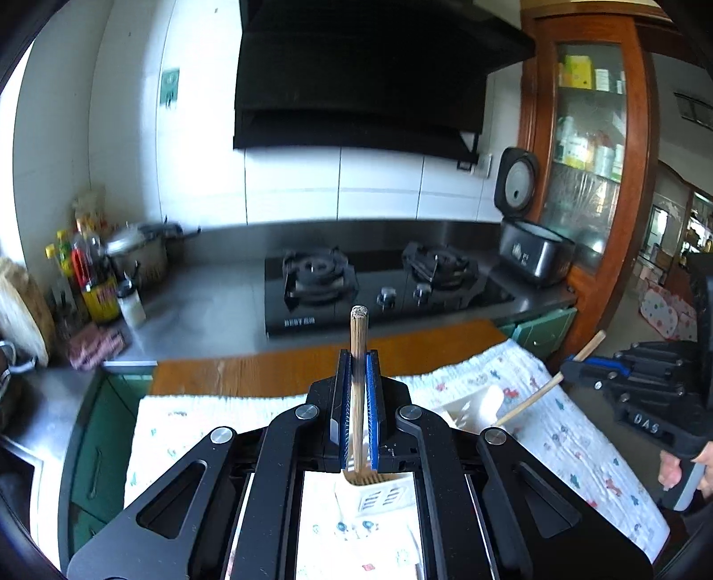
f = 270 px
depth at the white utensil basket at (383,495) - 8.2 inches
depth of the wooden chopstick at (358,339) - 4.4 inches
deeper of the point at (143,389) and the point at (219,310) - The point at (219,310)
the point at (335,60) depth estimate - 24.3 inches
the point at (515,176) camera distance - 36.3 inches
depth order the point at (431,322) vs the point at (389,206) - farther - The point at (389,206)
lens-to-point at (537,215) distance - 40.9 inches
